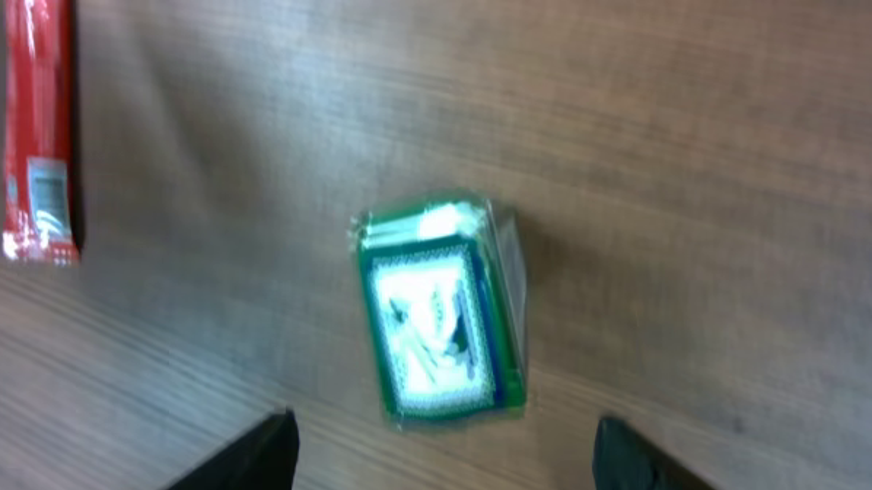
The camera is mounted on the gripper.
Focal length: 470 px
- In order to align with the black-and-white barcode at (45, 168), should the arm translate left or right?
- left
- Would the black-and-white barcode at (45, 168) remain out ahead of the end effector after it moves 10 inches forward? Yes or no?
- no
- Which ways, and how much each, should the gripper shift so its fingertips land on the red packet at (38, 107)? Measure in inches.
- 7.0 inches to the left, 1.9 inches up and 5.5 inches forward
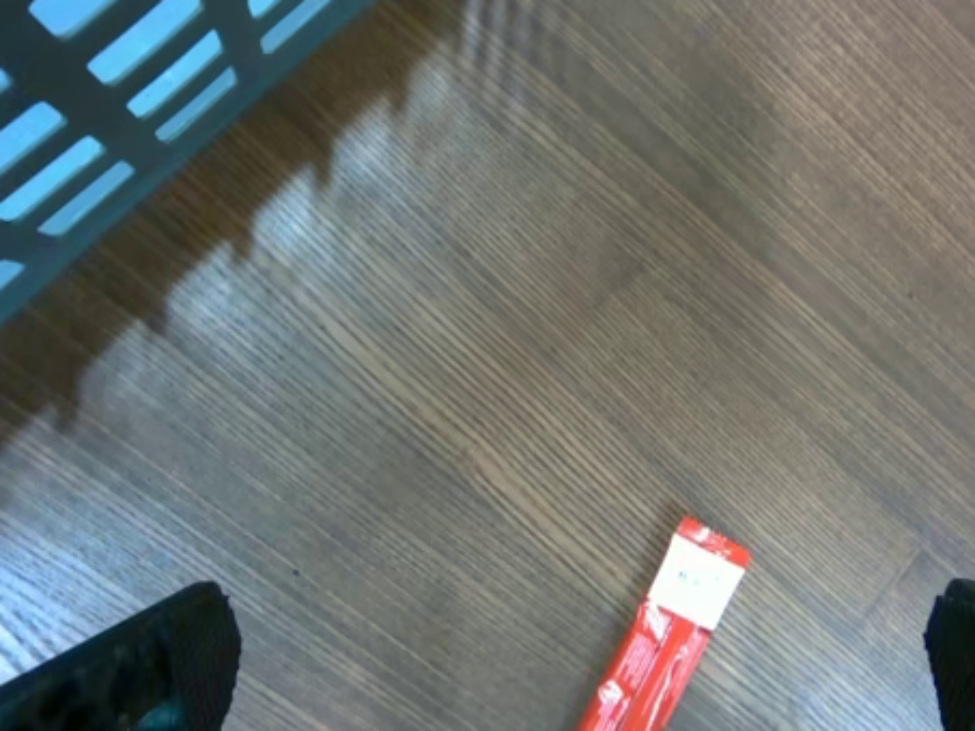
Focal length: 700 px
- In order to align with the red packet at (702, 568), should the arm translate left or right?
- right
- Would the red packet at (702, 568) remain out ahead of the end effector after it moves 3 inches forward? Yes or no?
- yes
